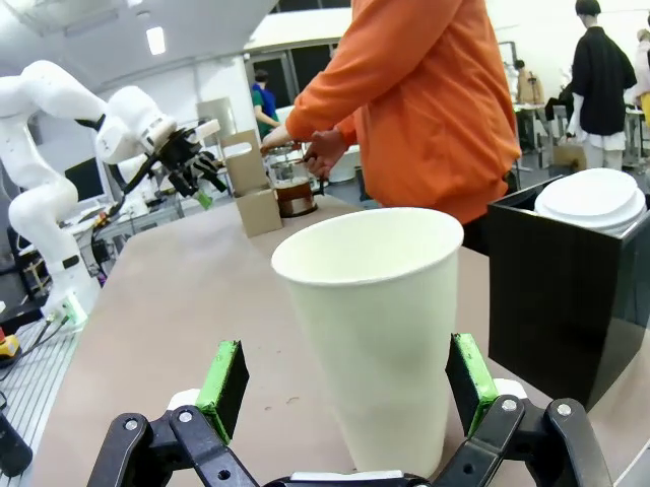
1. Is the carrier seen at <249, 181> or is the cup seen at <377, 325> the farther one from the camera?
1) the carrier 2) the cup
1)
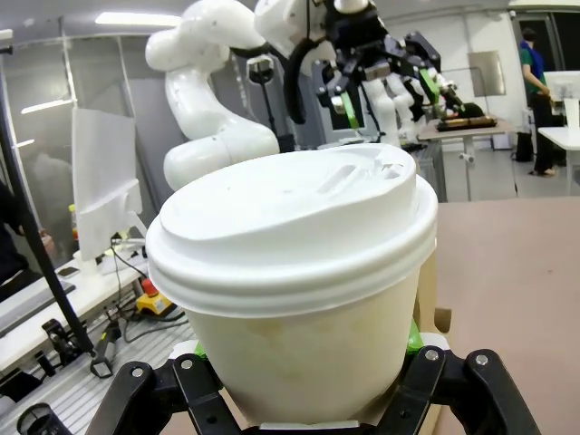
2. Is the white lid seen at <290, 222> or is the spot at <194, 84> the farther one from the camera?
1) the spot at <194, 84> 2) the white lid seen at <290, 222>
1)
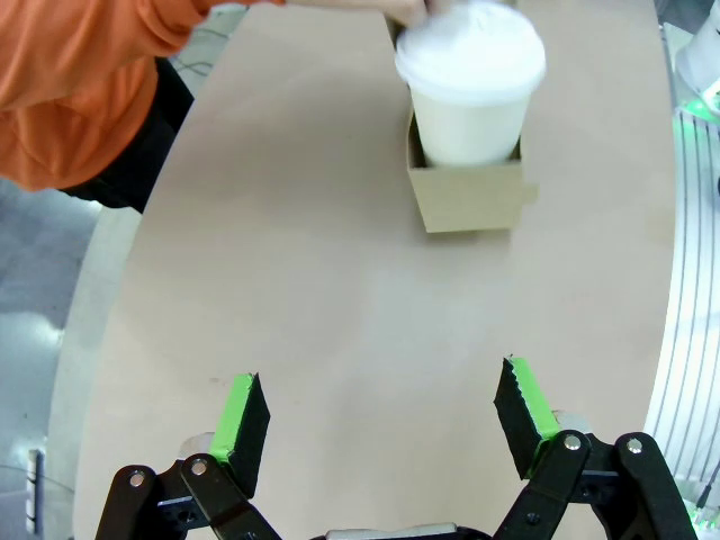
3. Is the spot at <494, 356> or is the carrier seen at <467, 191> the farther one from the camera?
1) the spot at <494, 356> 2) the carrier seen at <467, 191>
1)
